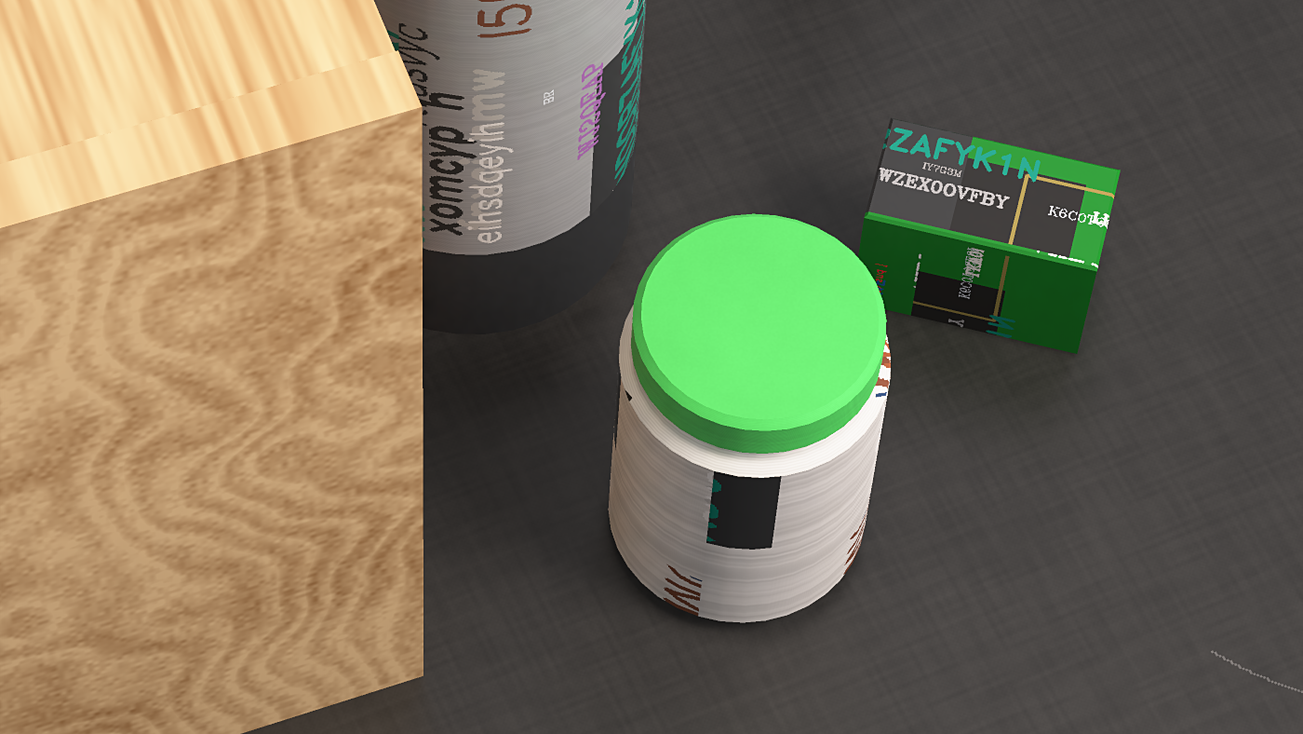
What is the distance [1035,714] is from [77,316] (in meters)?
0.317

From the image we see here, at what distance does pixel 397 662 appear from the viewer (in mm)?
1135

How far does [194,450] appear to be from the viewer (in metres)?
1.009

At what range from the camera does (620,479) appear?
1.133 metres

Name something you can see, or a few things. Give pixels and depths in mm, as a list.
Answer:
- jar (747, 417): 1072 mm

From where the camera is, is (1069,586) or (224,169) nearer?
(224,169)

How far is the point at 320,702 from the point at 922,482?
0.562 feet

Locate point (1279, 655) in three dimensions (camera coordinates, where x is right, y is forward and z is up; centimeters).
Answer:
(16.3, 116.0, -7.5)

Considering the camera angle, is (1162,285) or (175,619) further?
(1162,285)

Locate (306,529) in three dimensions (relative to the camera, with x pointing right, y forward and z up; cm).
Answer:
(-8.2, 105.9, -3.8)

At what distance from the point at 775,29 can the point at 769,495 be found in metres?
0.205

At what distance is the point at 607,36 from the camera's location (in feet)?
3.635

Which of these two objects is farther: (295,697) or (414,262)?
(295,697)

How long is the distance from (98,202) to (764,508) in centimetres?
24.6

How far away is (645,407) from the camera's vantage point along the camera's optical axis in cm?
109.3

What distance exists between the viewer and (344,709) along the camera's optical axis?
1141 mm

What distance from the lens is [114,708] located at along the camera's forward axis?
1099mm

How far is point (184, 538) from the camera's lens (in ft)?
3.415
